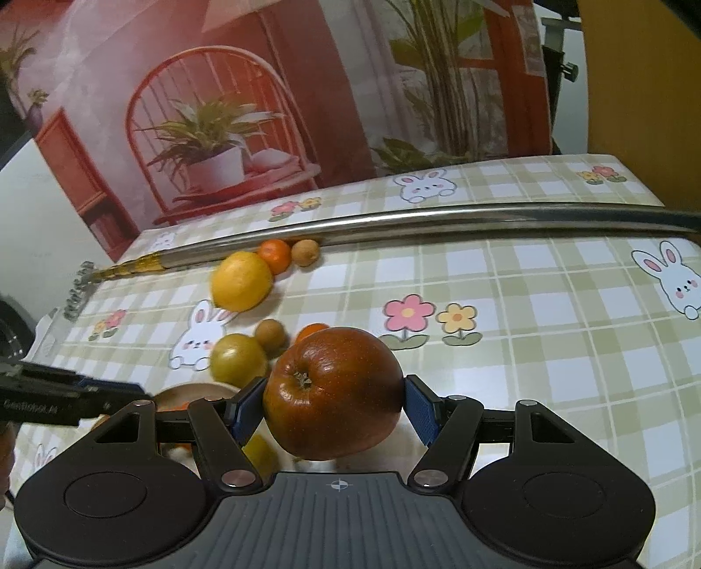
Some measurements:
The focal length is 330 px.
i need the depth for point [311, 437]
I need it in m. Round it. Close to 0.12 meters.
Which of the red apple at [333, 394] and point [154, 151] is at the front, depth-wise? The red apple at [333, 394] is nearer the lens.
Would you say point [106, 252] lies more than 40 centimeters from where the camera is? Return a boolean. True
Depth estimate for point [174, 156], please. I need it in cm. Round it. I'd say 63 centimeters.
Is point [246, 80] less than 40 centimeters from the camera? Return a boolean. False
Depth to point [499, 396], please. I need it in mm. Roughly 190 millimeters.
